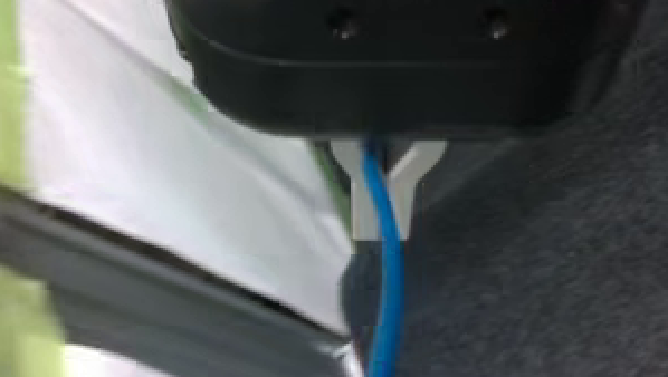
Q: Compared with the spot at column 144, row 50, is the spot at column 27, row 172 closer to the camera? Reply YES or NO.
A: YES
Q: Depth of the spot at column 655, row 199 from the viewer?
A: 0.450 m
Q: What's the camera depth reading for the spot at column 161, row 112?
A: 0.497 m
